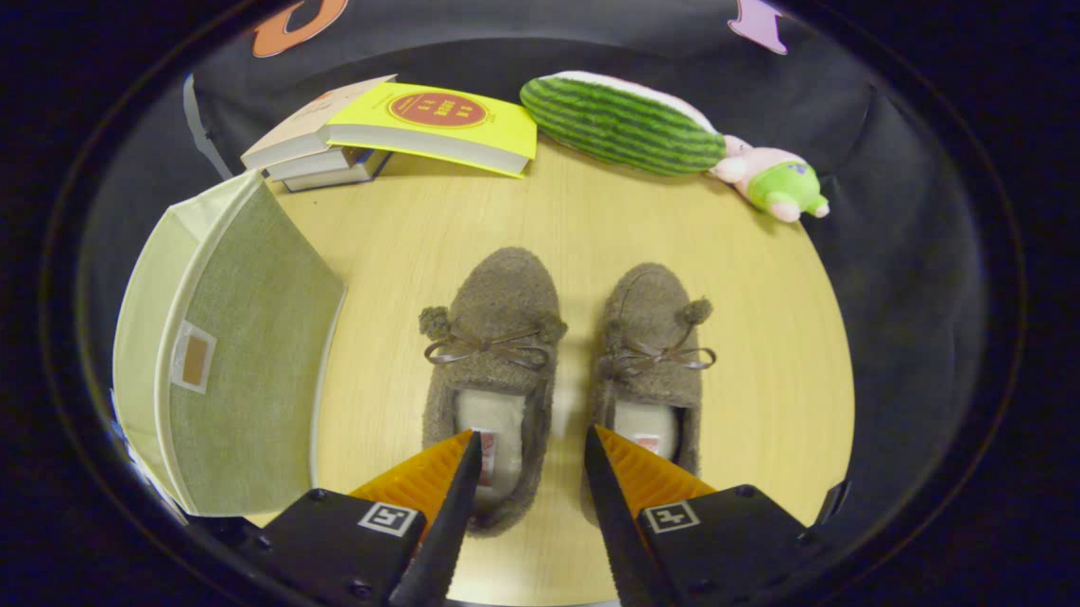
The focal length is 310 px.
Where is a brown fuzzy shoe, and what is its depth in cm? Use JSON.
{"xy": [490, 352], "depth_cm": 17.7}
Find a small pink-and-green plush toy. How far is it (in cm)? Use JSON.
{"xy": [608, 116], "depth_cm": 29.6}
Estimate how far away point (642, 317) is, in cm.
19.8
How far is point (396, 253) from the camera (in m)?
0.31
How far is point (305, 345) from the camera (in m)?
0.22
